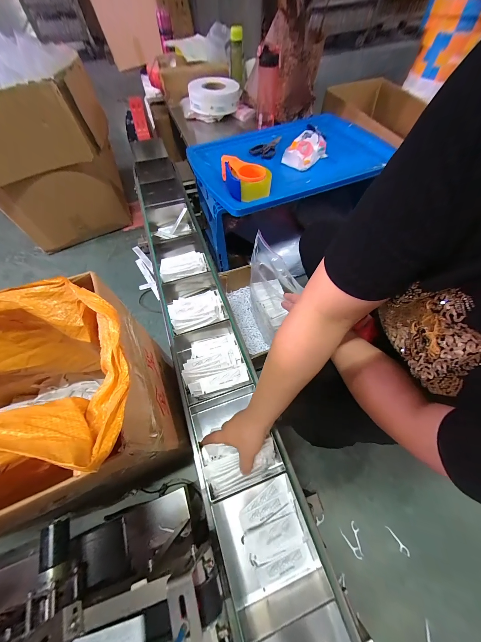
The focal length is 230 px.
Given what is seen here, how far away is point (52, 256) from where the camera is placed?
120.3cm

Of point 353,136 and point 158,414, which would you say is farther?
point 353,136

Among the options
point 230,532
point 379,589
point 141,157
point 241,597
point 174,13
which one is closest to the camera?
point 241,597

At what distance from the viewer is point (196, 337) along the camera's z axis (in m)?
0.555

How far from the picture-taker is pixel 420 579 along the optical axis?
23.28 inches

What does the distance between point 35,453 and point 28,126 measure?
4.083 feet

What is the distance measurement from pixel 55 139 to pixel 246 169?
820mm

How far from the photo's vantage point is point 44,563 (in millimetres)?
324

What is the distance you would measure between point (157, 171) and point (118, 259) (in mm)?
459

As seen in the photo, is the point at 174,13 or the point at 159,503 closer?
the point at 159,503

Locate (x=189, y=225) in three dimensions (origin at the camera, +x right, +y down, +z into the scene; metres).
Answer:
(-0.177, -0.329, 0.779)

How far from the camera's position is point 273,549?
0.369 meters

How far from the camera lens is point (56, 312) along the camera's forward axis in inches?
12.65

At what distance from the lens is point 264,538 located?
0.374 meters

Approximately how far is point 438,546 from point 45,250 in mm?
1938

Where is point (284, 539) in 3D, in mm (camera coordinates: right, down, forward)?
(74, 366, 379)

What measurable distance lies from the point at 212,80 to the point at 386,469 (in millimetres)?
1754

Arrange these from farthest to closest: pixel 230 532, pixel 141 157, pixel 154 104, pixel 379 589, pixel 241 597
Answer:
pixel 154 104 → pixel 141 157 → pixel 379 589 → pixel 230 532 → pixel 241 597

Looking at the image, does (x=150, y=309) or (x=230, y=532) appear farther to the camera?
(x=150, y=309)

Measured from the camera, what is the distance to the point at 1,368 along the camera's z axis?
36.9cm

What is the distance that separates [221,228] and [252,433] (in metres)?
0.599

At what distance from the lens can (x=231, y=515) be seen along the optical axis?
453 millimetres

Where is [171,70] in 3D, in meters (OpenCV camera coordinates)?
(-0.350, -1.271, 1.146)
